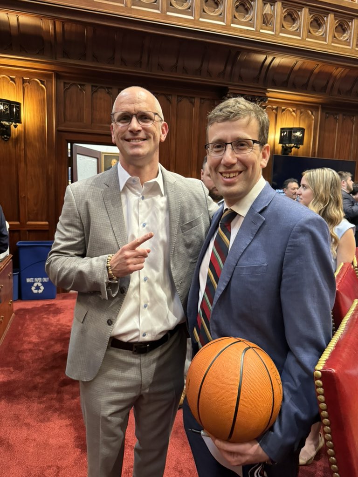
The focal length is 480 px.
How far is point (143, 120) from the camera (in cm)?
142.3
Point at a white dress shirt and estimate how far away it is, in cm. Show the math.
Location: (155, 275)
Endpoints: (145, 182), (151, 340)
Span in pixels = √((151 - 145)² + (340 - 182)²) = 158 px
Physical span ≈ 48.0 cm
Depth = focal length · physical span / span in pixels = 480 · 48.0 / 158 = 145.8 cm
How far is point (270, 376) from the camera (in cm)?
109.3
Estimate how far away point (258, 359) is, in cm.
109.6
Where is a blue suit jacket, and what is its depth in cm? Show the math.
Location: (277, 303)
Endpoints: (265, 185), (291, 450)
Span in pixels = √((291 - 265)² + (450 - 185)²) = 266 px
Physical span ≈ 63.6 cm
Depth = focal length · physical span / span in pixels = 480 · 63.6 / 266 = 114.8 cm
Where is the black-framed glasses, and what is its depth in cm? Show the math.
Location: (234, 144)
Endpoints: (206, 149), (263, 143)
Span in pixels = √((263 - 206)² + (149 - 143)²) = 57 px
Physical span ≈ 14.7 cm
Depth = focal length · physical span / span in pixels = 480 · 14.7 / 57 = 123.8 cm
